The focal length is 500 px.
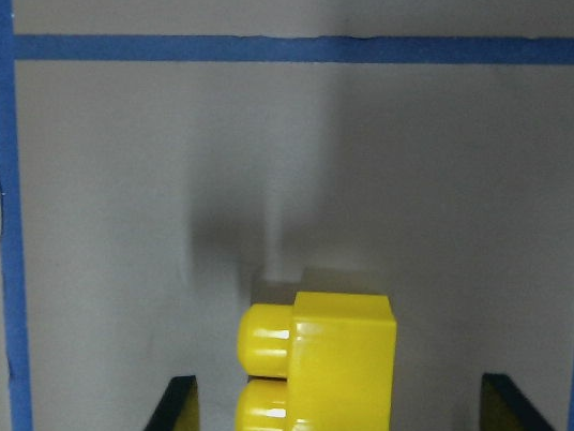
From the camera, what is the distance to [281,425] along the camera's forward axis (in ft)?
0.604

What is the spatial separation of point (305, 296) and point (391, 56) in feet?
0.320

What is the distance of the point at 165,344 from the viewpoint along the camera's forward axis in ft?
0.692

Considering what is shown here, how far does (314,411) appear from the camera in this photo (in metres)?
0.179

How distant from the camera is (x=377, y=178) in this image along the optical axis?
0.632 feet

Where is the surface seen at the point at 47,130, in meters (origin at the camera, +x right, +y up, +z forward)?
(-0.095, 0.034, 0.200)

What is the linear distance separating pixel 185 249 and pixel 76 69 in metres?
0.082

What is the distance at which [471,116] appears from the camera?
18.6 centimetres

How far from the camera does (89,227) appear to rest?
20.5 cm

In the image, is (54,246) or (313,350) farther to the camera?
(54,246)

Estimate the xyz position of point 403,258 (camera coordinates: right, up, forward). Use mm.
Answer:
(46, -17, 197)

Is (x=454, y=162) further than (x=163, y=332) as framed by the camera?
No

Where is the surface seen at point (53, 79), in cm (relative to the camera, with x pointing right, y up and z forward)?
(-9.1, 5.3, 19.6)

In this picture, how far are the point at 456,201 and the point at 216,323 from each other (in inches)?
4.29

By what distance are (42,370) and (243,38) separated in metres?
0.162

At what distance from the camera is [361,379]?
17.5 centimetres

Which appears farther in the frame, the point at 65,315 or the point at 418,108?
the point at 65,315

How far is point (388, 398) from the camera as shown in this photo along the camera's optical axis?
6.87 inches

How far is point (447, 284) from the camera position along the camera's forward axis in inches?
7.76

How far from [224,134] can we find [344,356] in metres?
0.095

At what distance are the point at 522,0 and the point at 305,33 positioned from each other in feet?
0.263
